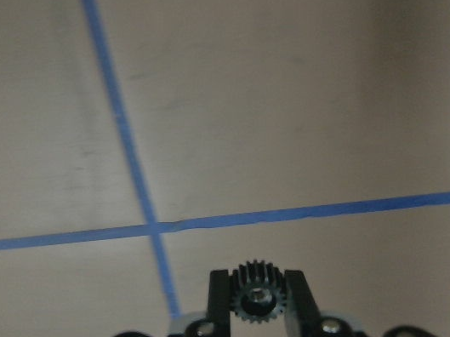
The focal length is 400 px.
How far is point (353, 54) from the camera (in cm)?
26.0
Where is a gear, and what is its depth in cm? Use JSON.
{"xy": [258, 284], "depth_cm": 14.3}
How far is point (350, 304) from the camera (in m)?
0.329
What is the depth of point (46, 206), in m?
0.320
